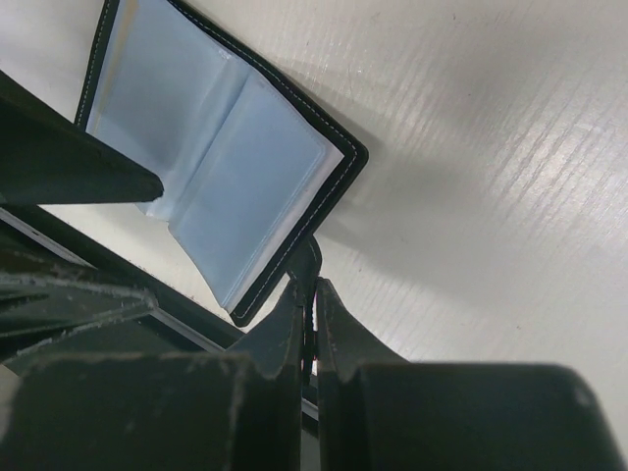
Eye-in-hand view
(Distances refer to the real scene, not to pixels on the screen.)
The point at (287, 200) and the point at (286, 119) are thirty-four millimetres apart.
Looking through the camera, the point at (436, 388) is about thirty-two millimetres away.
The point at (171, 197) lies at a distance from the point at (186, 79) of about sixty millimetres.
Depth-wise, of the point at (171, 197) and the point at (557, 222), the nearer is the point at (557, 222).
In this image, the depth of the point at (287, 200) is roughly one hundred fifty-seven millimetres.
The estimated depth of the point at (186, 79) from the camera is one hundred seventy-four millimetres.
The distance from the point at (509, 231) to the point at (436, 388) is one hundred forty-one millimetres.
